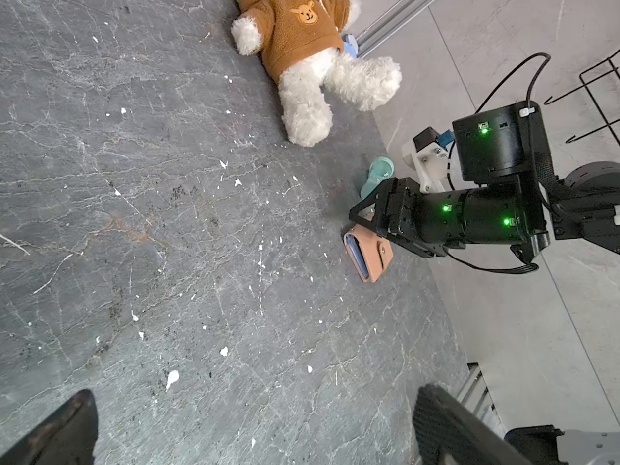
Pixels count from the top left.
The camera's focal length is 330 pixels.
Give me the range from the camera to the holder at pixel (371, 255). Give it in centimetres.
53.7
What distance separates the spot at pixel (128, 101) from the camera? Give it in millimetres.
281
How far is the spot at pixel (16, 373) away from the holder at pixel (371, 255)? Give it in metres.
0.451
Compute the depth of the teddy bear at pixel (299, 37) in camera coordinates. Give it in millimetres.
448
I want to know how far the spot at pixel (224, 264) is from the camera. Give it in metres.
0.312
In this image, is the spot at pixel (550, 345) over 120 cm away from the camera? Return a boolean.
false
